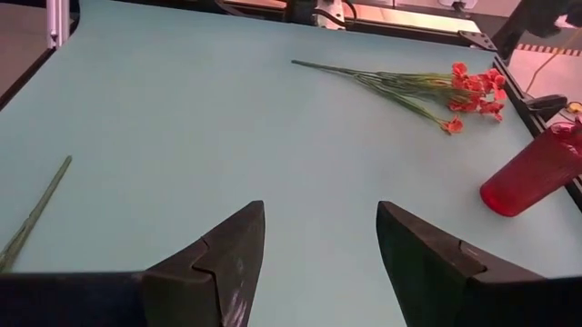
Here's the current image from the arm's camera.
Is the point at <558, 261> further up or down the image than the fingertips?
down
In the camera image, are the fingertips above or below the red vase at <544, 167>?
below
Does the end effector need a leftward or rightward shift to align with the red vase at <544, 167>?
right
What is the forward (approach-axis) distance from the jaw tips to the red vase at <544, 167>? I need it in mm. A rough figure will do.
about 181mm
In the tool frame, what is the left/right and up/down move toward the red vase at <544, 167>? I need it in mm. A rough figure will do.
241mm to the right and 51mm down
